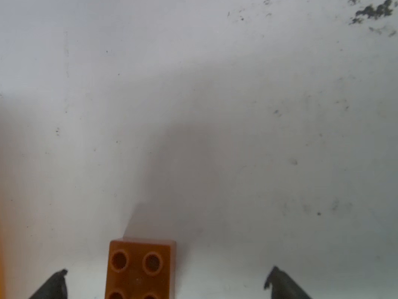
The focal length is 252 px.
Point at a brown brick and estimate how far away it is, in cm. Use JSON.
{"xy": [138, 281], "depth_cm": 12.0}
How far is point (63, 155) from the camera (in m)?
0.163
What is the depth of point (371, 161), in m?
0.135
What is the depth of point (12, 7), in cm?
20.6
